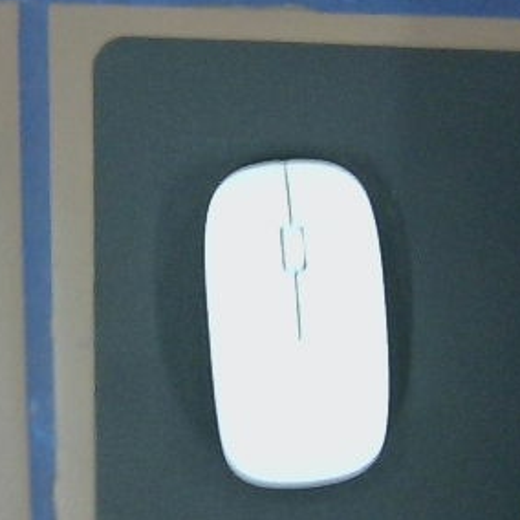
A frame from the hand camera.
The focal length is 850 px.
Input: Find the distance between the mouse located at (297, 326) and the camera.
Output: About 273 millimetres from the camera.
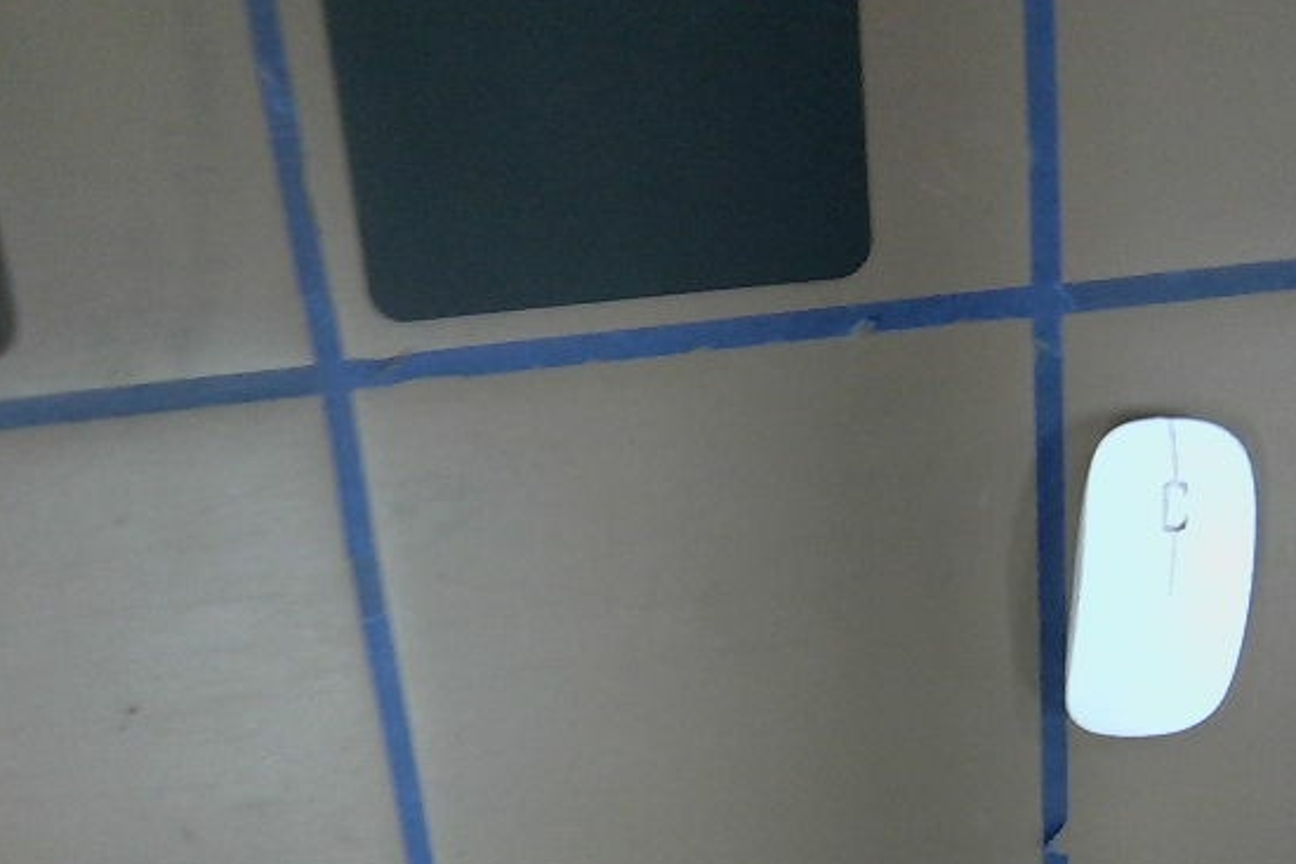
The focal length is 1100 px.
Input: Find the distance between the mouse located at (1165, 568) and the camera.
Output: About 369 millimetres from the camera.
